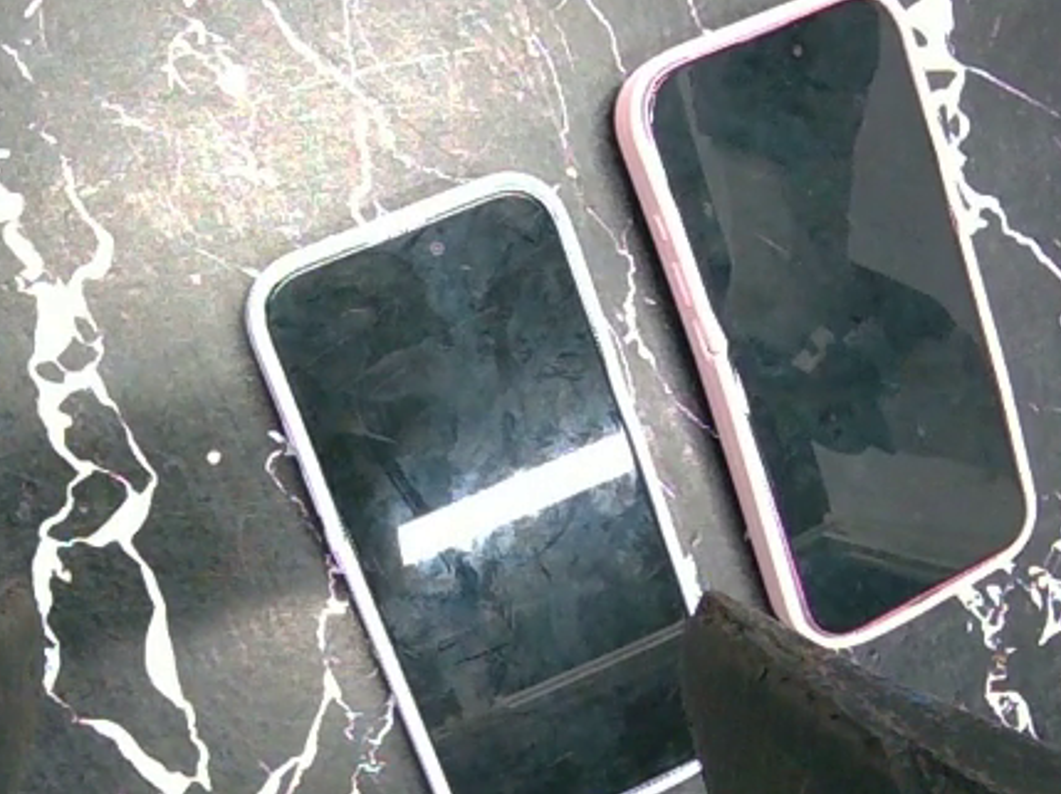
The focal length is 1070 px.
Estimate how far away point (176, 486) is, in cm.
23.8
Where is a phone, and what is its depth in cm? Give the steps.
Position in the image: (443, 374)
Endpoints: (345, 576), (650, 460)
Size in pixels = √((650 − 345)² + (576 − 460)²) = 326 px
True size ≈ 7.6 cm
Distance = focal length × true size / size in pixels = 1070 × 7.6 / 326 = 24.9 cm
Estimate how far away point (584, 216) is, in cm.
25.2
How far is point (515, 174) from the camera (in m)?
0.24
